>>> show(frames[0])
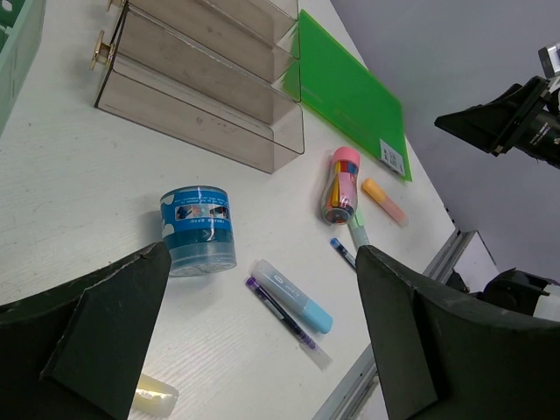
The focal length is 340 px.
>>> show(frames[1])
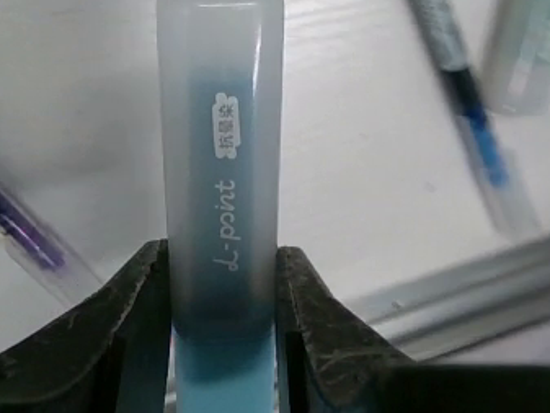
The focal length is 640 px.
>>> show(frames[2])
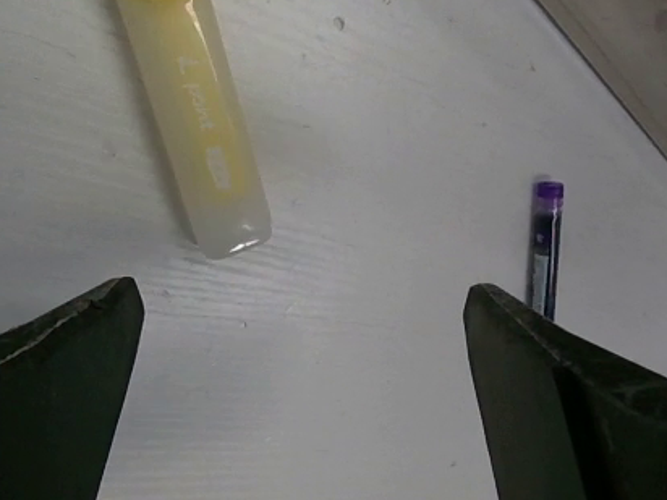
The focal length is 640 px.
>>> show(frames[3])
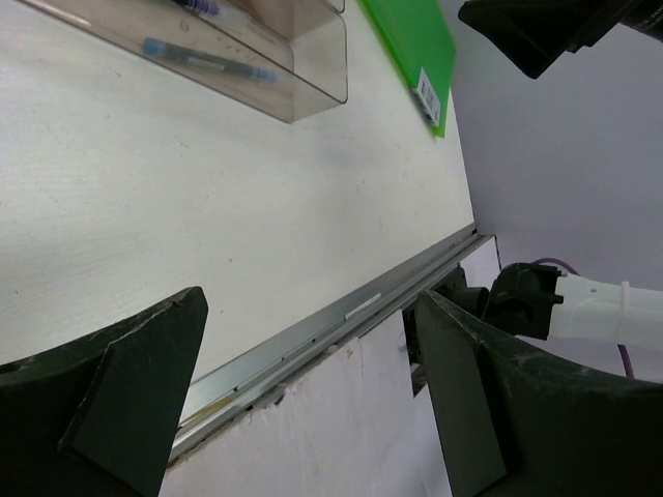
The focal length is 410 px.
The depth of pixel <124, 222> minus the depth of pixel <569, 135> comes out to -16.7 inches.
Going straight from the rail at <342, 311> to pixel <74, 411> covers 13.3 inches.
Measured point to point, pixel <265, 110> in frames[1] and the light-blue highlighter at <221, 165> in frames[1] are 0.5 inches apart.
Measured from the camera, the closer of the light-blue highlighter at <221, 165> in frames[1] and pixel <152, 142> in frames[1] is the light-blue highlighter at <221, 165> in frames[1].
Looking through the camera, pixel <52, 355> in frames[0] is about 2.9 inches away.
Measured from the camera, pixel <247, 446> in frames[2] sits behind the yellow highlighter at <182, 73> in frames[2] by 2.3 inches.
